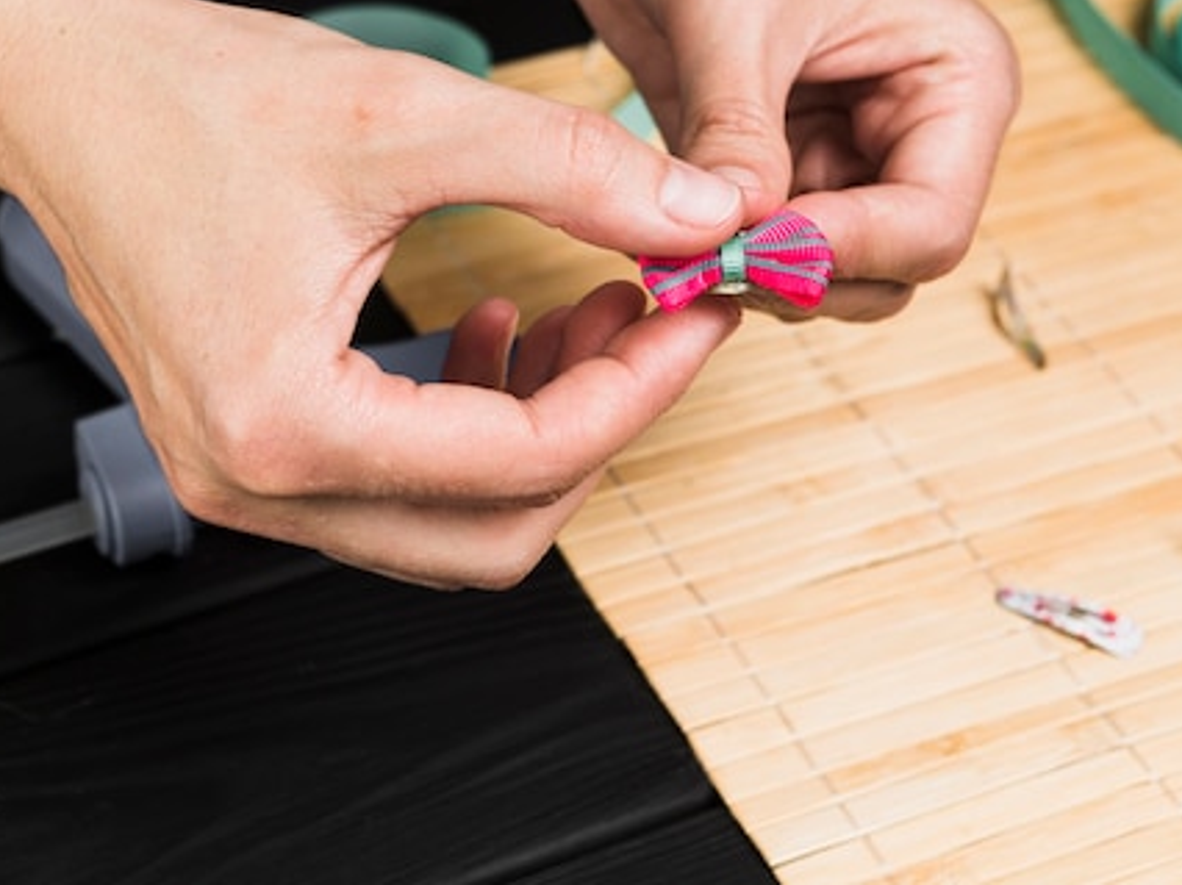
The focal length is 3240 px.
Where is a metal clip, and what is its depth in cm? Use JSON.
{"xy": [1077, 620], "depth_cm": 66.4}
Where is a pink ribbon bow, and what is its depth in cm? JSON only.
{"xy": [750, 264], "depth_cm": 61.3}
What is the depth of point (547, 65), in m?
0.832
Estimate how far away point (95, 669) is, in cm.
67.2
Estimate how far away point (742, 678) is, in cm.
66.2
